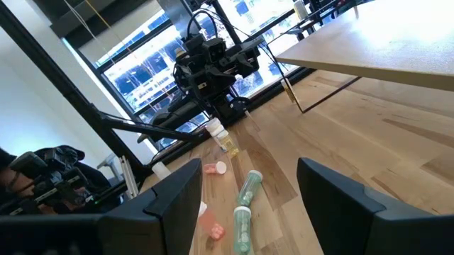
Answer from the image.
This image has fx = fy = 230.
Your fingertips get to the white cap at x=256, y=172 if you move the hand 33 millimeters to the right, 161 millimeters down and 258 millimeters forward.
